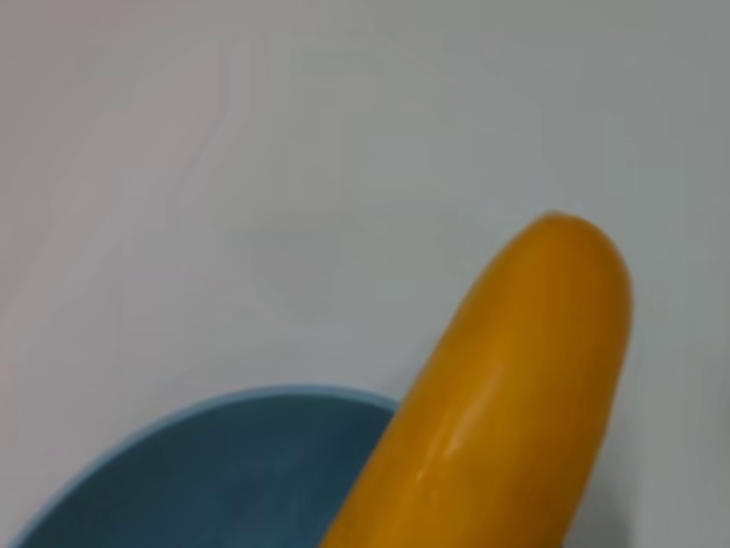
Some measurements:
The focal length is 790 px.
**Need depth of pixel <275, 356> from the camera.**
Pixel <275, 356> sits 33.0 cm from the camera.

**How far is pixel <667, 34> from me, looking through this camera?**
Relative to the camera, pixel <667, 34> sits at a depth of 39.4 cm.

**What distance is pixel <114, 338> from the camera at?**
The z-distance from the camera to pixel <114, 338> is 35.6 cm.

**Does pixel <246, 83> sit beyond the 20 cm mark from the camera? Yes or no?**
Yes.

